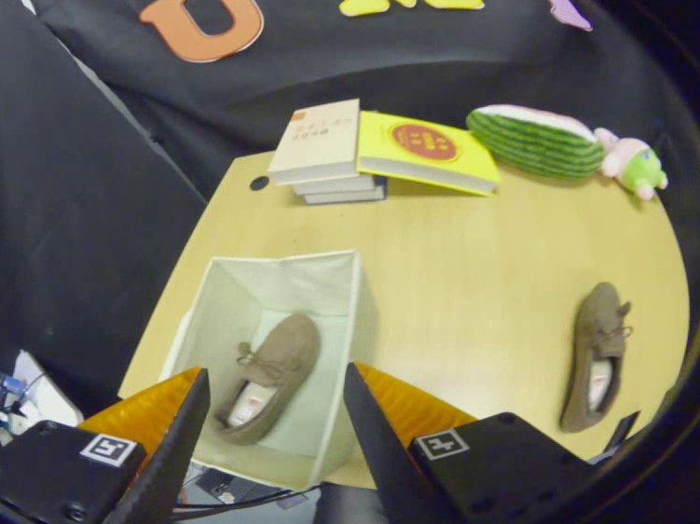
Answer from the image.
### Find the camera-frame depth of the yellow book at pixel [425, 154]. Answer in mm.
507 mm.

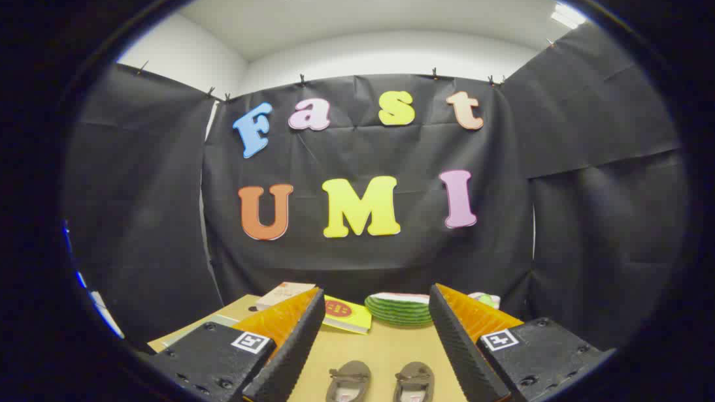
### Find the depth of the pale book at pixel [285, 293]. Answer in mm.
708 mm.

